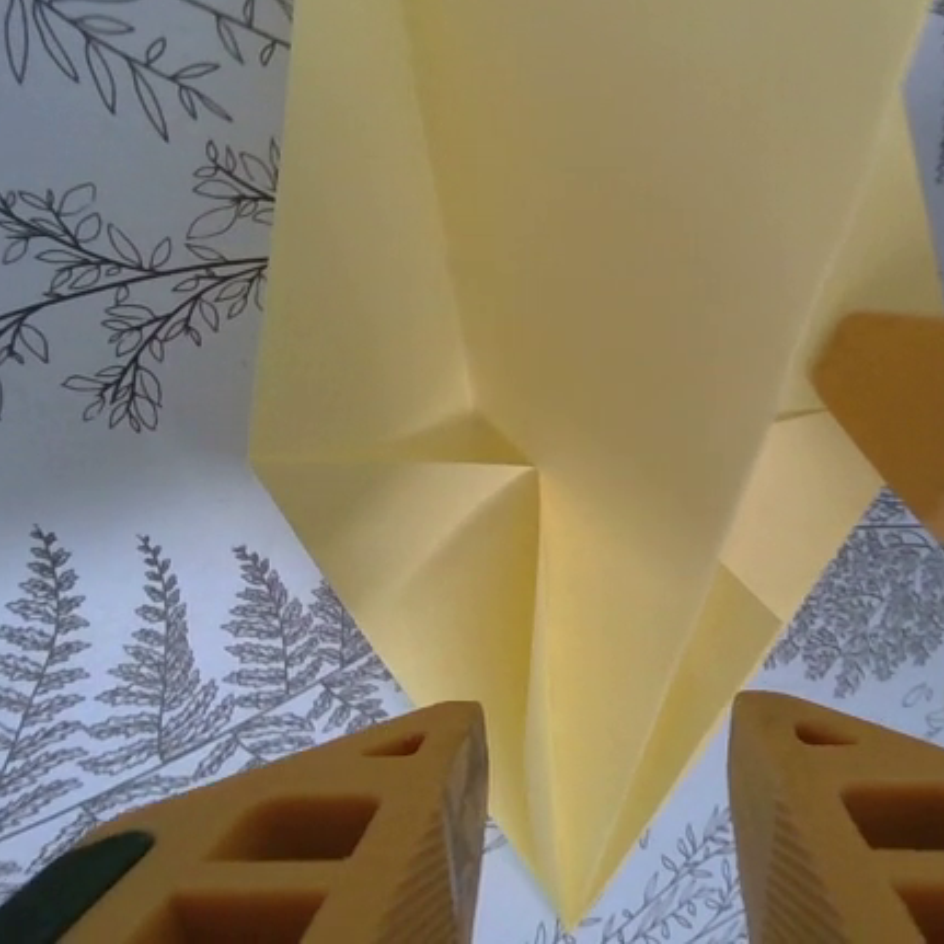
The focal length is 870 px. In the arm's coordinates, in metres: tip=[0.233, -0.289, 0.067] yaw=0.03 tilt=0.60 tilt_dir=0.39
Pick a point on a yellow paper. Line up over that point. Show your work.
Yellow paper: pixel (515, 419)
Spot straight below the gripper: (442, 586)
Offset right in the image ≈ 0.014 m
Offset up in the image ≈ 0.025 m
Image right, in the arm's axes = (cos(yaw), sin(yaw)) = (cos(0.03), sin(0.03)) = (1.000, 0.030)
Image up, in the arm's axes = (-sin(yaw), cos(yaw)) = (-0.030, 1.000)
Move = offset right * image right + offset up * image up = 0.014 * (1.000, 0.030) + 0.025 * (-0.030, 1.000) = (0.013, 0.025) m
Target = tip + move = (0.233, -0.289) + (0.013, 0.025) = (0.246, -0.264) m
Distance to move = sqrt(0.013^2 + 0.025^2) = 0.028 m
Lined up already (within 0.02 m)? 0.028 >= 0.02, so no
